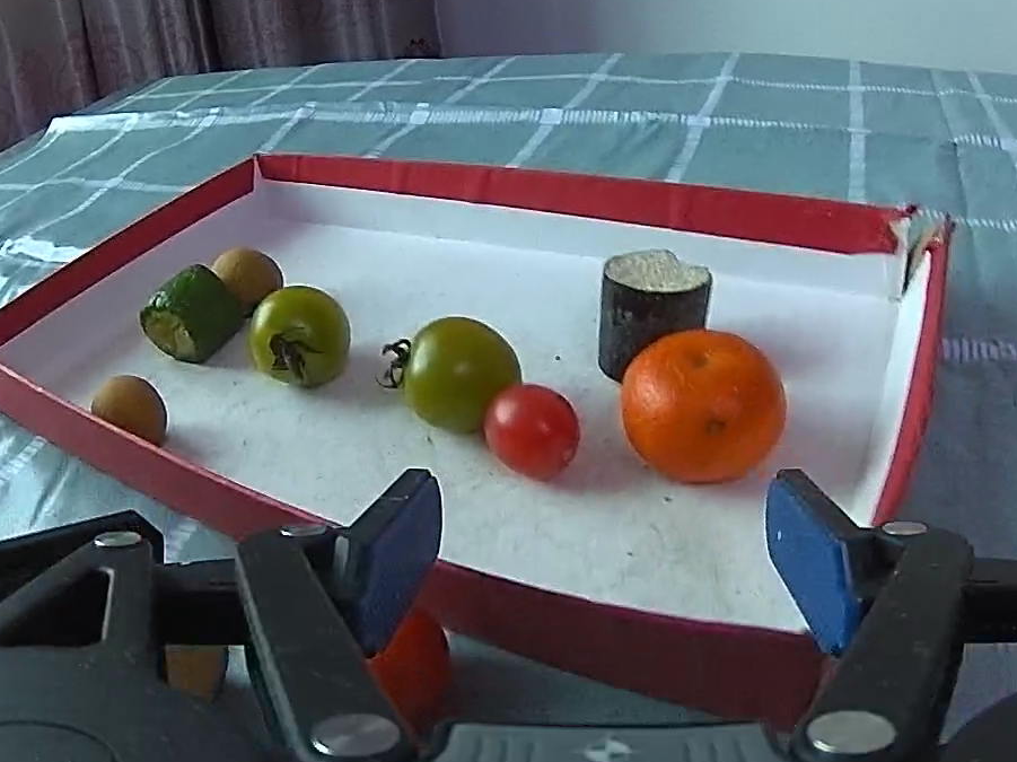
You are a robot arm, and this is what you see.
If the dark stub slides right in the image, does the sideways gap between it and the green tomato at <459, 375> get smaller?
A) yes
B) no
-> B)
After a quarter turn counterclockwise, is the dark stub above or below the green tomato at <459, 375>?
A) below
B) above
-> B)
